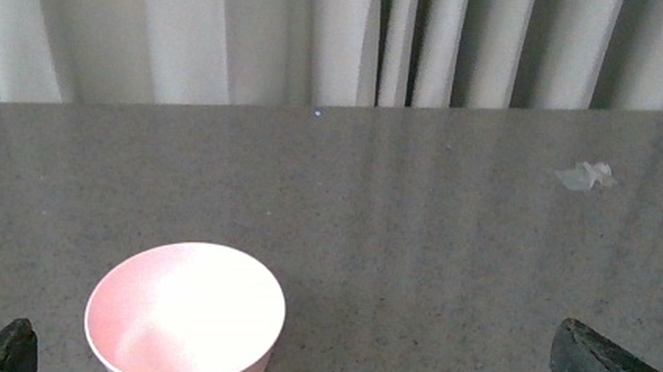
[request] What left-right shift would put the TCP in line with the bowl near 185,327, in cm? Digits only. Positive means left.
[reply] 4.8
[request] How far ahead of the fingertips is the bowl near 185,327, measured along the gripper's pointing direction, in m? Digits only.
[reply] 0.243
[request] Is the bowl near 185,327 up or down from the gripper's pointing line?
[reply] down
